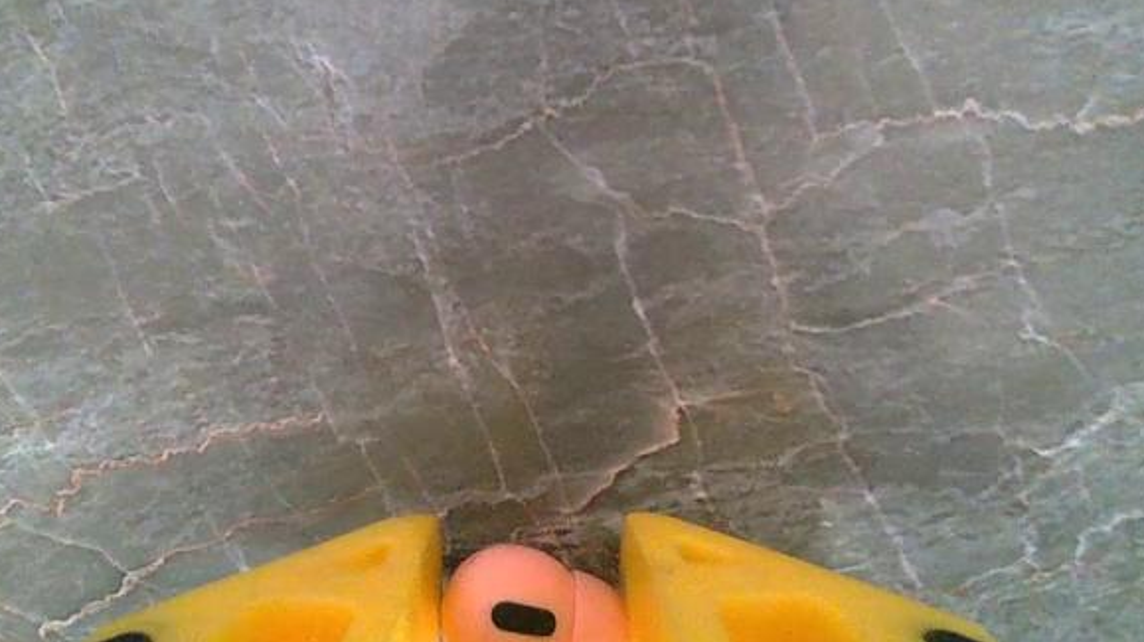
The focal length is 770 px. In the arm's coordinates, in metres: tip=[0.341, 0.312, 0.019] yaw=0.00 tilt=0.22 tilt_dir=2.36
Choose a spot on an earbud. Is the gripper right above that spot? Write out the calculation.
Earbud: at (520, 621)
Spot straight below the gripper: (534, 548)
Error right in the image ~ 0.000 m
Error up in the image ~ -0.003 m
Image right, in the arm's axes = (cos(yaw), sin(yaw)) = (cos(0.00), sin(0.00)) = (1.000, 0.000)
Image up, in the arm's axes = (-sin(yaw), cos(yaw)) = (0.000, 1.000)
Move = error right * image right + error up * image up = 0.000 * (1.000, 0.000) + (-0.003) * (0.000, 1.000) = (0.000, -0.003) m
Goal = tip + move = (0.341, 0.312) + (0.000, -0.003) = (0.341, 0.309) m
Length of the move = sqrt(0.000**2 + (-0.003)**2) = 0.003 m
Lined up (within 0.02 m)? 0.003 < 0.02, so yes
